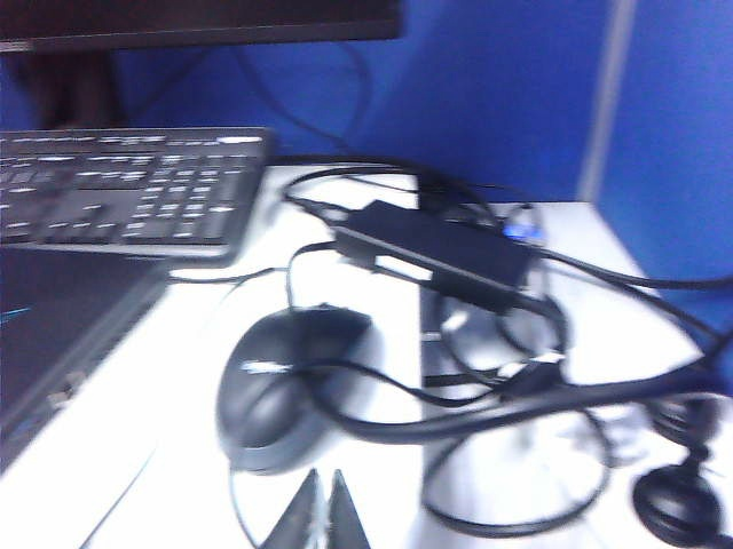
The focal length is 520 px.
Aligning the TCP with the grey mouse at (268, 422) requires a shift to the left.
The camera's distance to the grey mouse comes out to 206 mm.
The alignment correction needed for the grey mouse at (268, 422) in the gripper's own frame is 34 mm left and 76 mm down.
